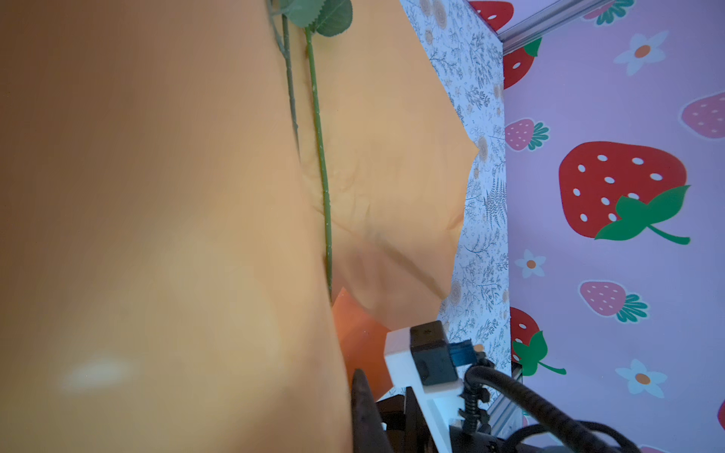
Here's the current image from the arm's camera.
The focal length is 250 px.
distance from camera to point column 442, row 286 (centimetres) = 36
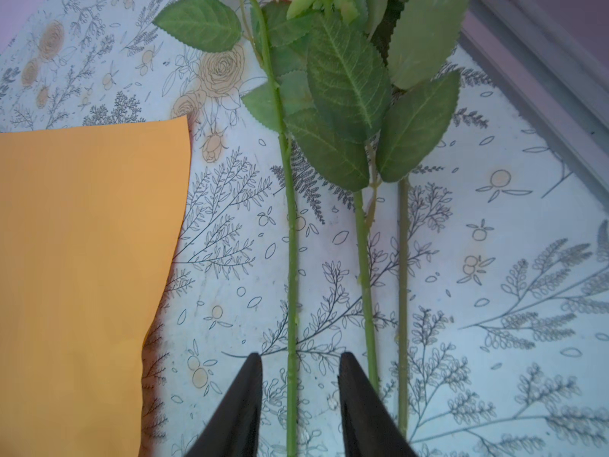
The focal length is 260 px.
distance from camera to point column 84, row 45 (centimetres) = 24
